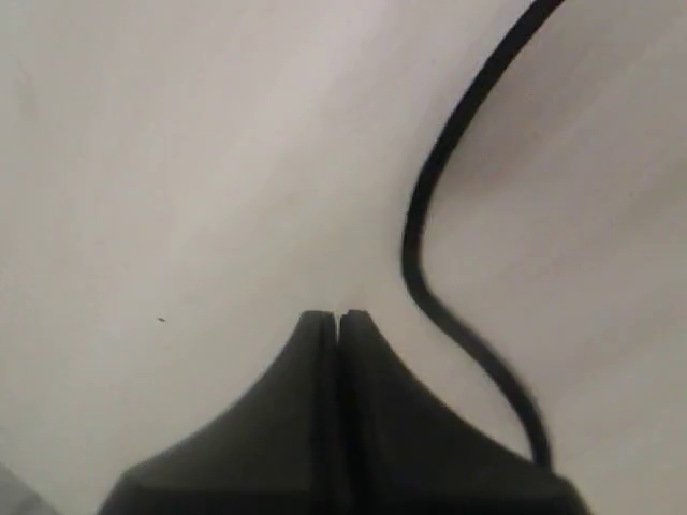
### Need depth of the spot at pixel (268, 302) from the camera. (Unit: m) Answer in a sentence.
The distance from the camera to the spot at pixel (268, 302) is 0.232 m.

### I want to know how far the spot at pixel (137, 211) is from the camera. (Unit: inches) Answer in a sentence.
The z-distance from the camera to the spot at pixel (137, 211) is 9.4 in.

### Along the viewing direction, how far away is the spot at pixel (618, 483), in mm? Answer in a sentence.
The spot at pixel (618, 483) sits 208 mm from the camera.

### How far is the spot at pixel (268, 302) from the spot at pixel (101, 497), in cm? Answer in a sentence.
A string stretched from the spot at pixel (268, 302) to the spot at pixel (101, 497) would measure 19.8 cm.

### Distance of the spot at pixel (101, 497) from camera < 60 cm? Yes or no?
yes

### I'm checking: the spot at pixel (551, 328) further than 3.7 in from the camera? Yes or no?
yes

